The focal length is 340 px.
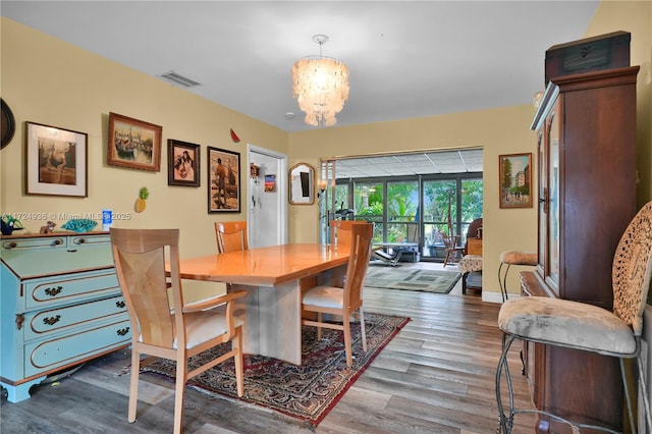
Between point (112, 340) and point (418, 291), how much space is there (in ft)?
12.5

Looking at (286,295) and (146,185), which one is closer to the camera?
(286,295)

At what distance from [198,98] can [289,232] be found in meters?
2.52

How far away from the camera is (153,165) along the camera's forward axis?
337 centimetres

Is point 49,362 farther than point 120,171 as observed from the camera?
No

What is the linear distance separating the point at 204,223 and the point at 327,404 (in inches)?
109

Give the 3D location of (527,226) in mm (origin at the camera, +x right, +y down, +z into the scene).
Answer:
(2498, 120, 4199)

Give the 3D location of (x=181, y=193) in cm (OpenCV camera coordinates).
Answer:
(-159, -26, 373)

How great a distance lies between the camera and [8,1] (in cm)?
218

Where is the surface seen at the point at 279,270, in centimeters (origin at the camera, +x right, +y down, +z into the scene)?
(-26, 30, 188)

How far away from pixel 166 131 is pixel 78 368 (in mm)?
2280

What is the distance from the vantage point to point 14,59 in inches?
93.4

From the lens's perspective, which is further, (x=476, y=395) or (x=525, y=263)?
(x=525, y=263)

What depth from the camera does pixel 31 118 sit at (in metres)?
2.44

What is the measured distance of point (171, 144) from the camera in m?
3.58

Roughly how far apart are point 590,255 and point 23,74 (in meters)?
3.60

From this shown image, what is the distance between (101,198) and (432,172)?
7565mm

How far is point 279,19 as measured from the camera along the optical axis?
7.79ft

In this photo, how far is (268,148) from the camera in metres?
5.12

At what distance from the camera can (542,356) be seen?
1.46 meters

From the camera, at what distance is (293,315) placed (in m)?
2.41

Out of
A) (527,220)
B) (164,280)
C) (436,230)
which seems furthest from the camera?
(436,230)

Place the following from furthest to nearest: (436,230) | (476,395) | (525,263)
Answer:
(436,230) > (525,263) > (476,395)
